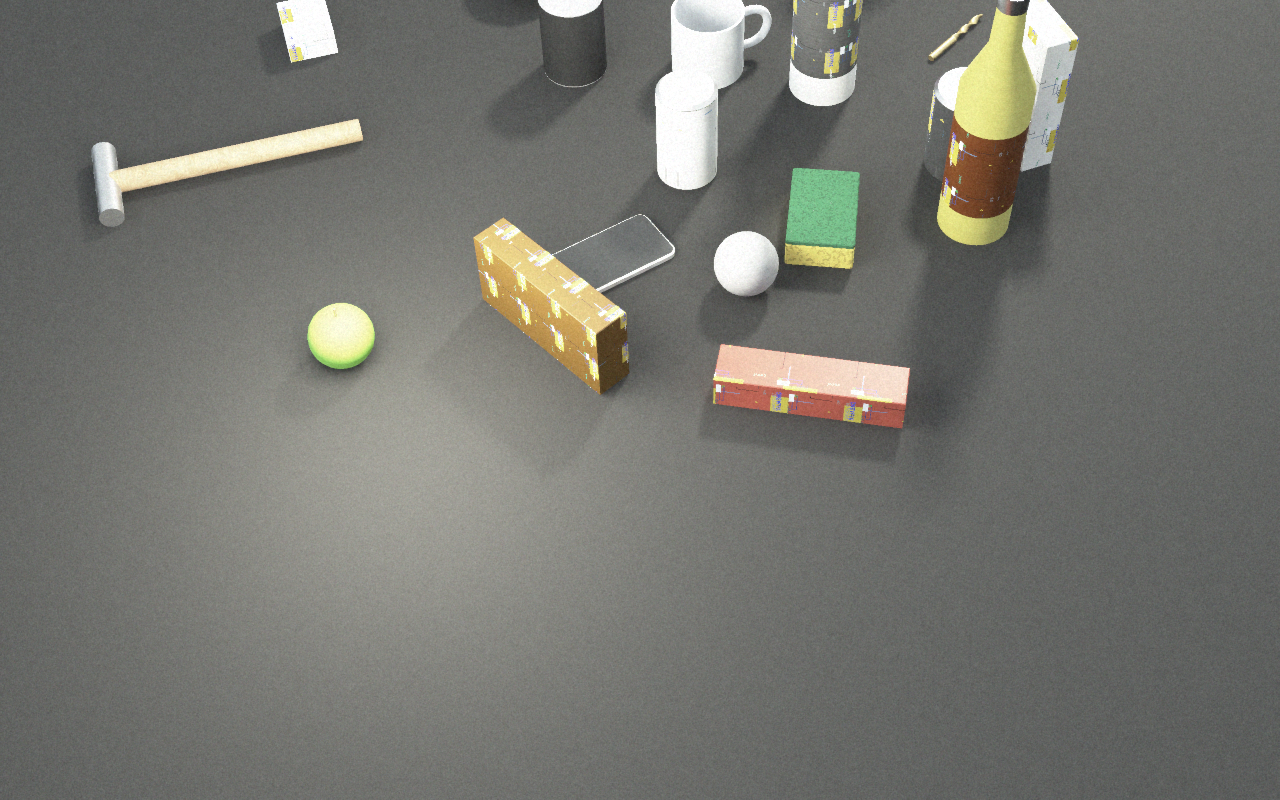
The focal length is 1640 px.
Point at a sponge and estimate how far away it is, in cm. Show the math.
Position in the image: (822, 218)
Endpoints: (788, 215), (856, 220)
Apparent size = sqrt((856 - 788)^2 + (220 - 215)^2) = 68 px
True size: about 7.1 cm
Distance from the camera = focal length * true size / apparent size = 1640 * 7.1 / 68 = 171.2 cm
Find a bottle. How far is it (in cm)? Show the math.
Position in the image: (988, 133)
Endpoints: (954, 113), (1028, 128)
Apparent size = sqrt((1028 - 954)^2 + (128 - 113)^2) = 76 px
True size: about 7.3 cm
Distance from the camera = focal length * true size / apparent size = 1640 * 7.3 / 76 = 157.5 cm
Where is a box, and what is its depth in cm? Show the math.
Position in the image: (811, 386)
Endpoints: (715, 374), (906, 398)
Apparent size = sqrt((906 - 715)^2 + (398 - 374)^2) = 193 px
True size: about 18.5 cm
Distance from the camera = focal length * true size / apparent size = 1640 * 18.5 / 193 = 157.2 cm
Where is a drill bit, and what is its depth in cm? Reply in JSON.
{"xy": [953, 38], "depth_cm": 193.2}
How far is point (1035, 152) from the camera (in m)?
1.784
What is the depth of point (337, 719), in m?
1.409
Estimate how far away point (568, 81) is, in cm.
189.7
